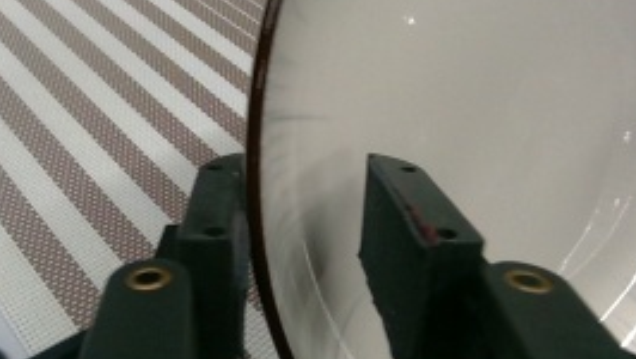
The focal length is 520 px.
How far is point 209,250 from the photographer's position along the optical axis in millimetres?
75

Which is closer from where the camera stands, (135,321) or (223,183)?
(135,321)

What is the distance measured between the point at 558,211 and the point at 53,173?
0.17m

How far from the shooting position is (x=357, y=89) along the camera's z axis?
0.10m

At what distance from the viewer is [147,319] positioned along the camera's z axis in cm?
6.1

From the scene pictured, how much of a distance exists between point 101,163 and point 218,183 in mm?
112

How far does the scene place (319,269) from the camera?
10.2cm

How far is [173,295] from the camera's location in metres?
0.07

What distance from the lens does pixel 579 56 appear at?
158 mm

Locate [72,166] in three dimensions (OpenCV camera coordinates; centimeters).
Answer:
(-9.0, -0.5, 18.2)

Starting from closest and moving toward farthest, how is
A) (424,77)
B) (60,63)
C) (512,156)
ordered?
(424,77) < (512,156) < (60,63)

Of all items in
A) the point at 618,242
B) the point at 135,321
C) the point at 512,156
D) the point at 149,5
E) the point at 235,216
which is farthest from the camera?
the point at 149,5

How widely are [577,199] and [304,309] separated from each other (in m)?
0.12

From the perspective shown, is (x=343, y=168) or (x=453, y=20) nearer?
(x=343, y=168)

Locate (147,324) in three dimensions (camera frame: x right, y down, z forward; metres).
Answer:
(-0.021, 0.017, 0.060)

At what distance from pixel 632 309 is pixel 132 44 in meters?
0.23

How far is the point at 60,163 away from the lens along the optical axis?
0.18 meters

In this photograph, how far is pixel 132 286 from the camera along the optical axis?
6.7cm

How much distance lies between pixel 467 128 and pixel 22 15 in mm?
216

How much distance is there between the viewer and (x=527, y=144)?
16.0cm

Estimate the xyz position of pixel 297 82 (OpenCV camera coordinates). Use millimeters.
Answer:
(-4, -17, 91)
